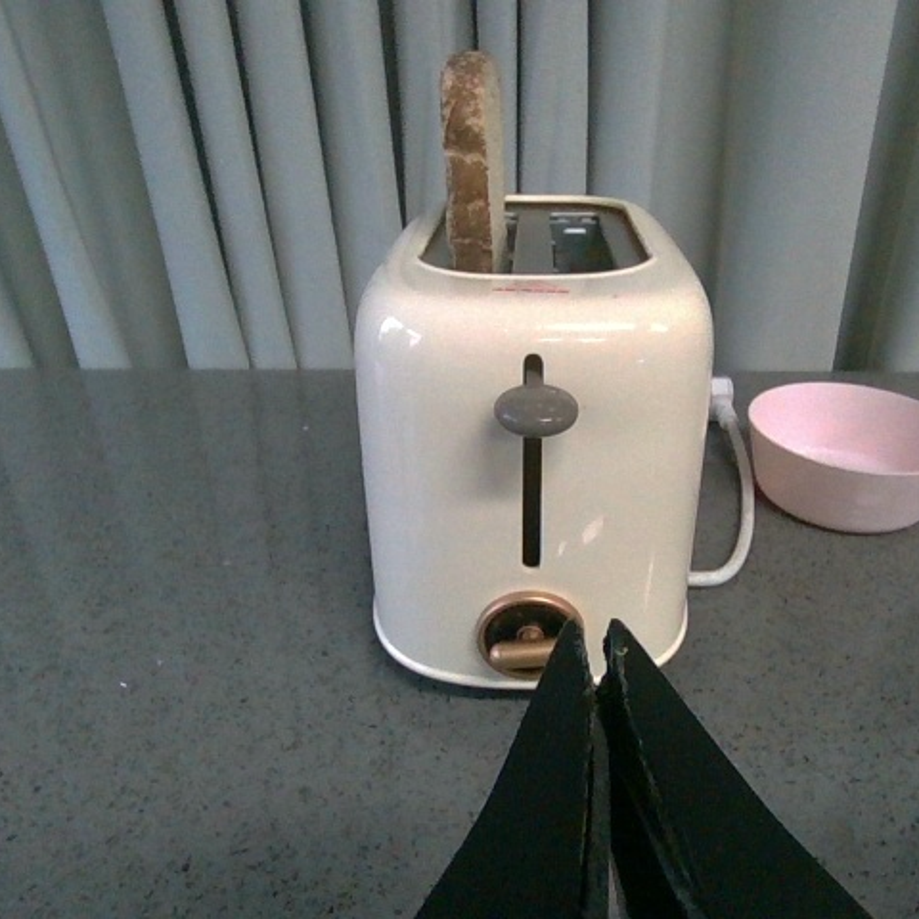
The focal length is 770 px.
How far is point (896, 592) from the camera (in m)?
0.368
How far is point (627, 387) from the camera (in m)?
0.240
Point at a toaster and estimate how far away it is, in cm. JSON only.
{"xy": [533, 397], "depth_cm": 21.7}
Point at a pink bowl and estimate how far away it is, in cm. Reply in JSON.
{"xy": [851, 448], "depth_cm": 48.4}
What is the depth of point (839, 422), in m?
0.484
